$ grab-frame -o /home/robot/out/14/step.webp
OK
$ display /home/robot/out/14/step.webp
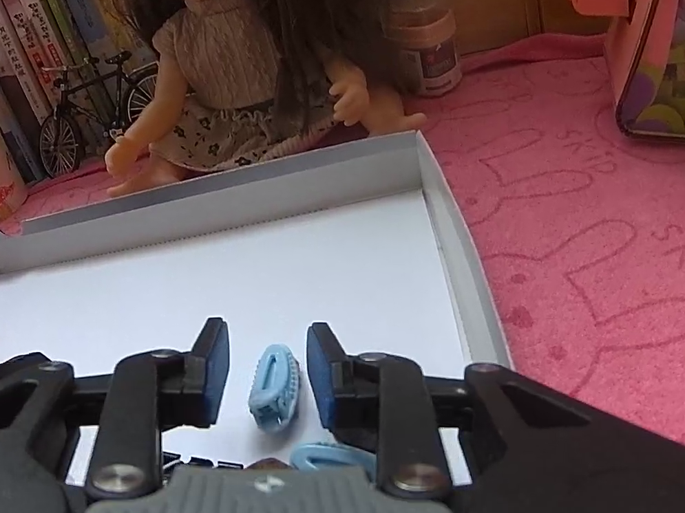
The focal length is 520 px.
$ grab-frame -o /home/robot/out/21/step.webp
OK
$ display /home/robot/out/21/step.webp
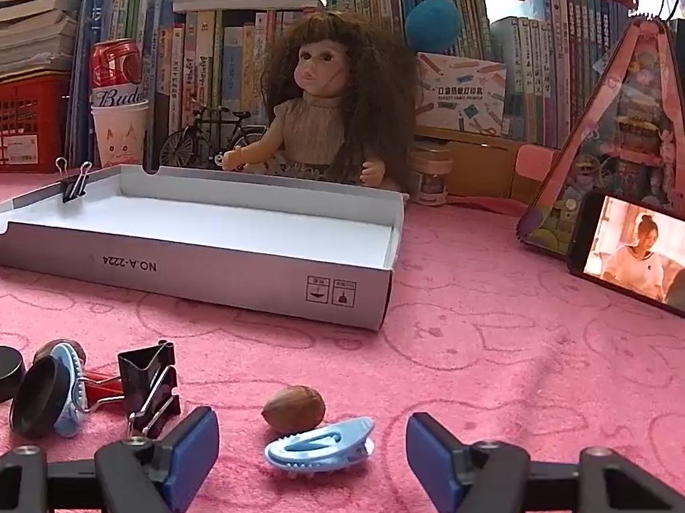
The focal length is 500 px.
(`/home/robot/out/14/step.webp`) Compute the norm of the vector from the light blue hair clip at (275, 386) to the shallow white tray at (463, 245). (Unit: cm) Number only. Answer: 8.4
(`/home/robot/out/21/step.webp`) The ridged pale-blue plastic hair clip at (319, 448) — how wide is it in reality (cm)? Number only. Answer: 1.5
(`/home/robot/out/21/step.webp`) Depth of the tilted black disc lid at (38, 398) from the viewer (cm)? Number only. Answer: 16.9
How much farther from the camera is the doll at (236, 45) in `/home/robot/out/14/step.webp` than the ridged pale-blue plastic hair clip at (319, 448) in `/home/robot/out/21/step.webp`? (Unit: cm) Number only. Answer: 17.0
